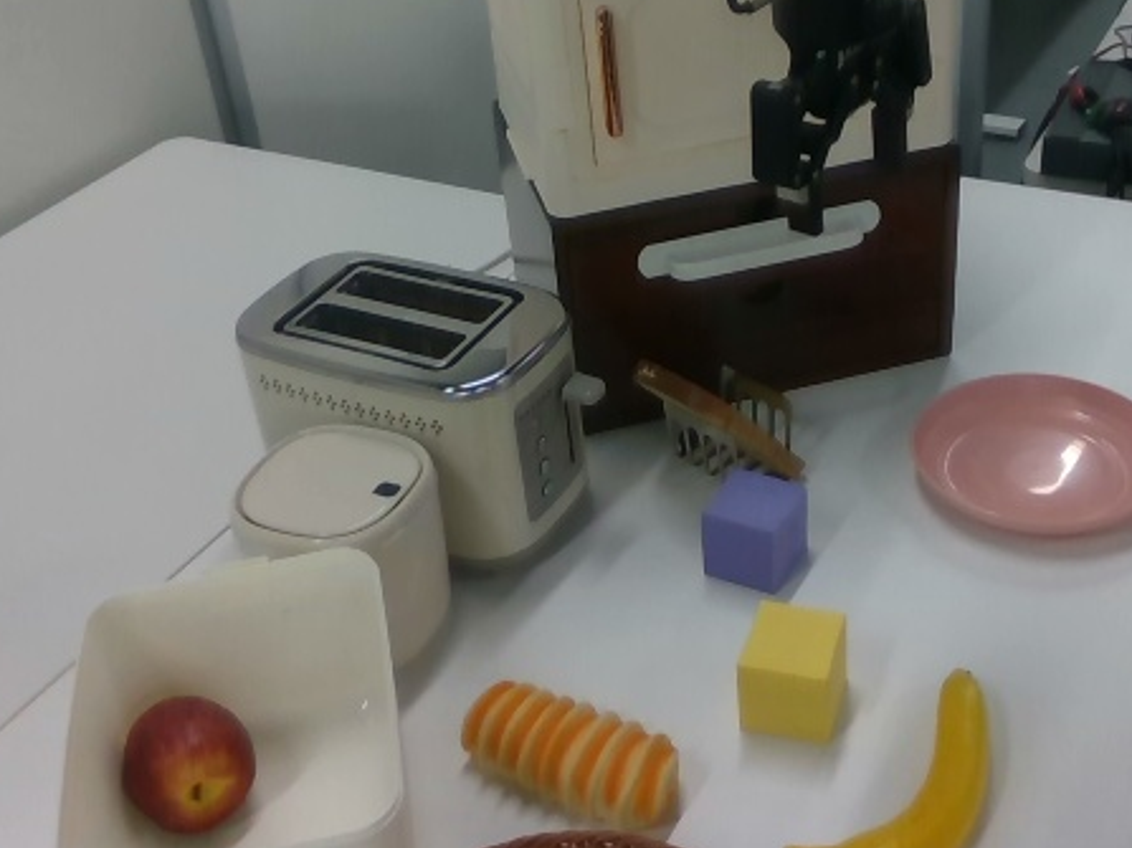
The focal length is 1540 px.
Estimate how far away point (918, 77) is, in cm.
94.2
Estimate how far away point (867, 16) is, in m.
0.839
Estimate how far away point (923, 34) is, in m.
0.929
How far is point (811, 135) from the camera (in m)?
0.880
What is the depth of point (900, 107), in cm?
94.4
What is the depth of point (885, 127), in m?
0.956
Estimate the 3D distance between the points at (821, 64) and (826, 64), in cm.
0.4
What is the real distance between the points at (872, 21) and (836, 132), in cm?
6.9
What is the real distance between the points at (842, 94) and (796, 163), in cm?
4.8
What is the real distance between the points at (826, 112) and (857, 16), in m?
0.065
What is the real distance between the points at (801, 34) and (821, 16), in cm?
1.7
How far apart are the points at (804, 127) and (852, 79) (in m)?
0.038
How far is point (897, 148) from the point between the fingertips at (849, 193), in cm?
4.6
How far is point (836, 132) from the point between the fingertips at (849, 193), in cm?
7.2
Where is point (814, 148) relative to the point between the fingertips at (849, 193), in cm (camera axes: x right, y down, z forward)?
-3.0, -2.0, -6.5
